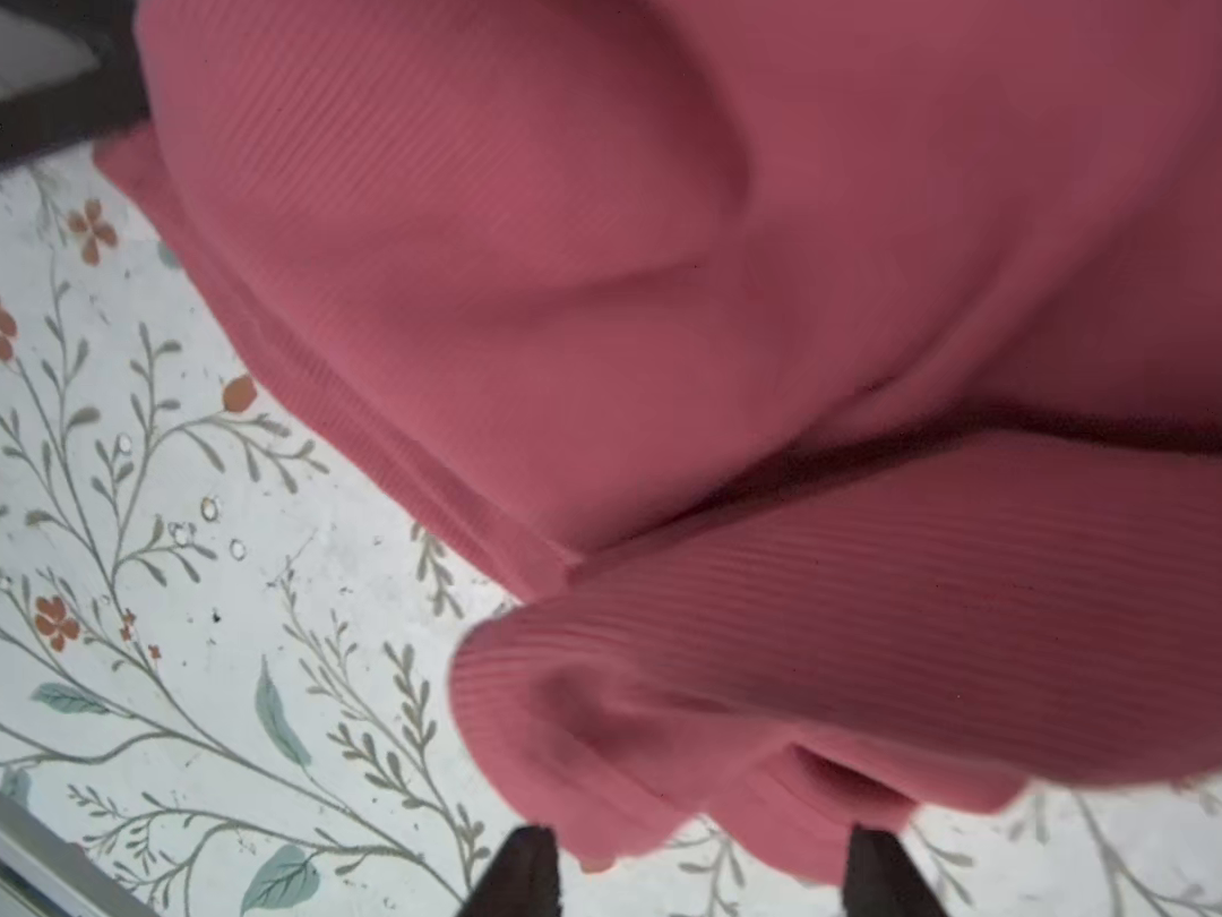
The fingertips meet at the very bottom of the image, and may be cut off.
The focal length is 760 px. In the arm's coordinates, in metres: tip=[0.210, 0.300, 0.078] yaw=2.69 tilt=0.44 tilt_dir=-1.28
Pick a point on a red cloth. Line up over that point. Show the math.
Red cloth: pixel (1203, 150)
Spot straight below the gripper: (752, 743)
Gap right in the image ~ 0.061 m
Gap up in the image ~ 0.086 m
Image right, in the arm's axes = (cos(yaw), sin(yaw)) = (cos(2.69), sin(2.69)) = (-0.900, 0.436)
Image up, in the arm's axes = (-sin(yaw), cos(yaw)) = (-0.436, -0.900)
Move = gap right * image right + gap up * image up = 0.061 * (-0.900, 0.436) + 0.086 * (-0.436, -0.900) = (-0.092, -0.051) m
Target = tip + move = (0.210, 0.300) + (-0.092, -0.051) = (0.118, 0.249) m
Length of the move = sqrt((-0.092)**2 + (-0.051)**2) = 0.105 m
Lined up to begin with (within 0.02 m)? 0.105 >= 0.02, so no
